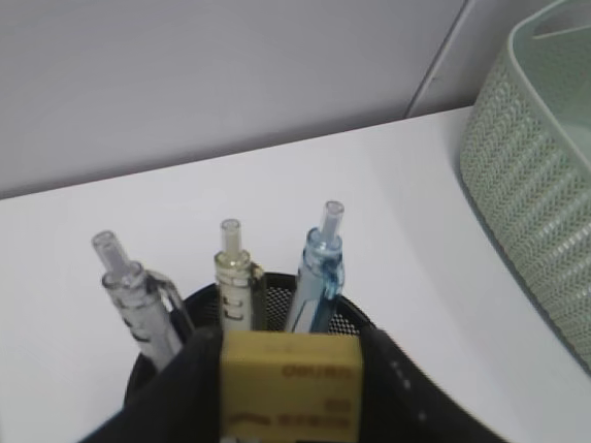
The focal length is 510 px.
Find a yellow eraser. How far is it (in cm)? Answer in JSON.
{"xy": [291, 387], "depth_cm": 10.5}
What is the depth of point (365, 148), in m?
0.329
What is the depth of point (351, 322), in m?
0.165
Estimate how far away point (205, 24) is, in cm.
23.3
